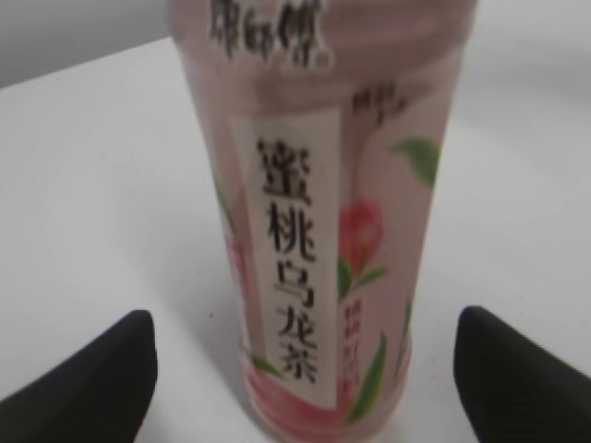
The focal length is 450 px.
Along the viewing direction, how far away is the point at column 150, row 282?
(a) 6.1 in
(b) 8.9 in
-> (b) 8.9 in
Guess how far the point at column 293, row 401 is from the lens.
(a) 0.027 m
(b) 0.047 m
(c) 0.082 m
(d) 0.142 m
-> (d) 0.142 m
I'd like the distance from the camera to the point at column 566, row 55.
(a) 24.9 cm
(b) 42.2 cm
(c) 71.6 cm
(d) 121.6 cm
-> (b) 42.2 cm
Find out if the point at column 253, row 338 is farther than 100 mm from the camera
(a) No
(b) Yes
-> (b) Yes
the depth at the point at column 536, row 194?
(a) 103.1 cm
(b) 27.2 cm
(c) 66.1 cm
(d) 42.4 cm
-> (b) 27.2 cm
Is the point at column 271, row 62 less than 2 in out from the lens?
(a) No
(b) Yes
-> (a) No
